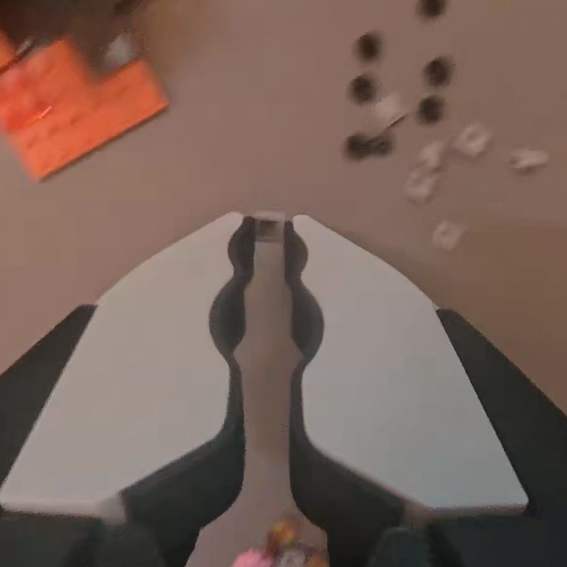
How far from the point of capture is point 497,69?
16.9 centimetres

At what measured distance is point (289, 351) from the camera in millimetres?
191

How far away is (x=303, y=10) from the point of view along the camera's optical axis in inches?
6.36

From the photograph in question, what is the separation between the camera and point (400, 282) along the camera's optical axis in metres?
0.102

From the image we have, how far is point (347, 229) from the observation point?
18.1 cm

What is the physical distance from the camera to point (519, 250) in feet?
0.610

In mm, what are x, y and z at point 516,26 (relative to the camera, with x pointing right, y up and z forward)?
(74, 83, 166)

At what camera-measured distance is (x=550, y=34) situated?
0.167 metres

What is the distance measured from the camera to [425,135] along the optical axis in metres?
0.174

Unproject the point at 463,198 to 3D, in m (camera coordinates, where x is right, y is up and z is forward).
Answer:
(0.061, 0.030, 0.180)

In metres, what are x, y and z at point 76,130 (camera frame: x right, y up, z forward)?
(-0.066, 0.049, 0.164)

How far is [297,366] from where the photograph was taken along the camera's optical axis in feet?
0.628
